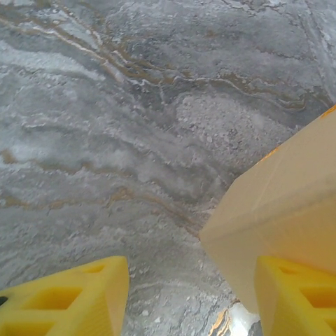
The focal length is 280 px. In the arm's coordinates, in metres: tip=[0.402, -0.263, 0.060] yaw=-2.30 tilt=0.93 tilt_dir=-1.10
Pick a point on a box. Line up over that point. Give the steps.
Box: pixel (324, 190)
Going straight down, the gripper lands at: (151, 275)
Error right in the image ~ 0.015 m
Error up in the image ~ 0.018 m
Image right, in the arm's axes = (cos(yaw), sin(yaw)) = (cos(-2.30), sin(-2.30)) = (-0.666, -0.746)
Image up, in the arm's axes = (-sin(yaw), cos(yaw)) = (0.746, -0.666)
Move = error right * image right + error up * image up = 0.015 * (-0.666, -0.746) + 0.018 * (0.746, -0.666) = (0.003, -0.023) m
Goal = tip + move = (0.402, -0.263) + (0.003, -0.023) = (0.405, -0.286) m
Length of the move = sqrt(0.003**2 + (-0.023)**2) = 0.023 m
Lined up before the move (within 0.02 m)? 0.023 >= 0.02, so no
